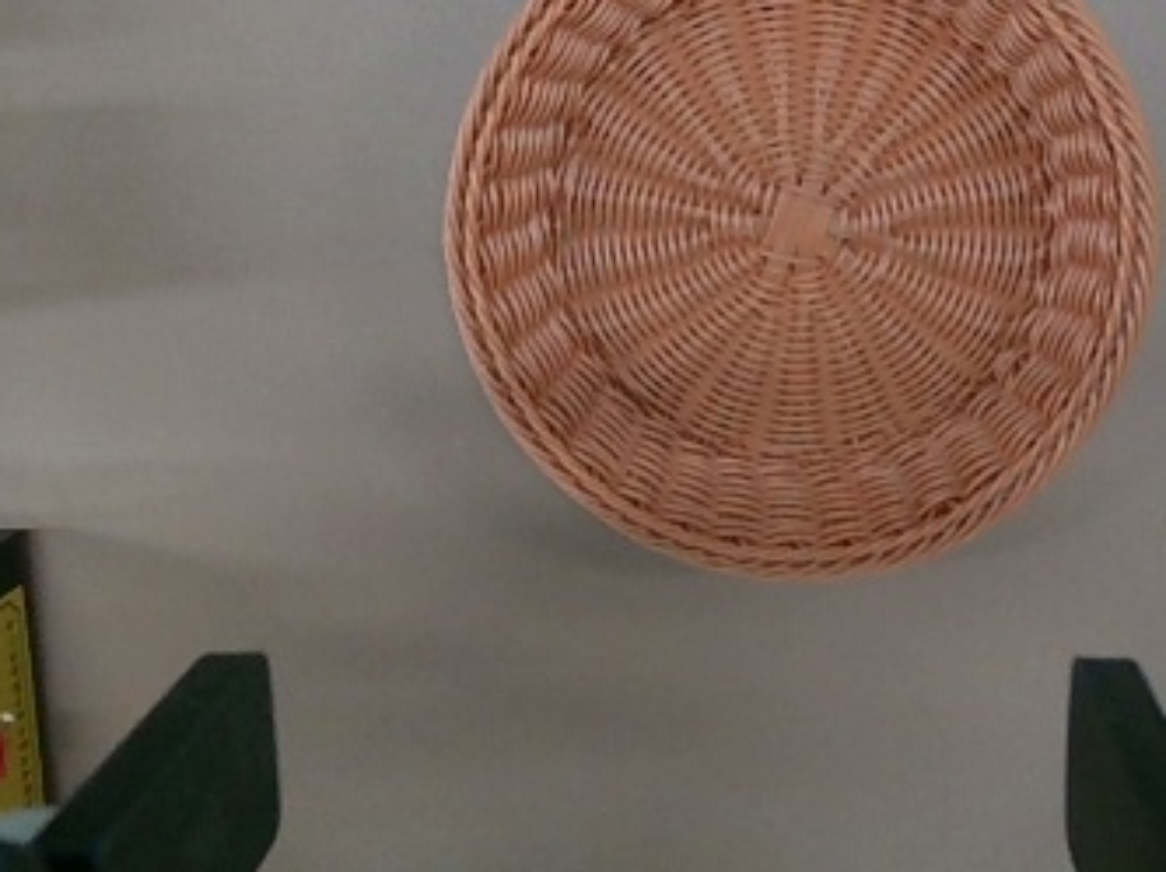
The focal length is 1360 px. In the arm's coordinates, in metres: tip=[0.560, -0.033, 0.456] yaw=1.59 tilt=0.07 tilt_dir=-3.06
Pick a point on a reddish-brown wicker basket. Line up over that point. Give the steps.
Reddish-brown wicker basket: at (800, 197)
Going straight down, the gripper lands at: (756, 266)
Offset right in the image ≈ 0.021 m
Offset up in the image ≈ 0.031 m
Image right, in the arm's axes = (cos(yaw), sin(yaw)) = (cos(1.59), sin(1.59)) = (-0.019, 1.000)
Image up, in the arm's axes = (-sin(yaw), cos(yaw)) = (-1.000, -0.019)
Move = offset right * image right + offset up * image up = 0.021 * (-0.019, 1.000) + 0.031 * (-1.000, -0.019) = (-0.031, 0.020) m
Goal = tip + move = (0.560, -0.033) + (-0.031, 0.020) = (0.529, -0.013) m
Length of the move = sqrt((-0.031)^2 + 0.020^2) = 0.037 m
Lined up before the move (within 0.02 m)? 0.037 >= 0.02, so no
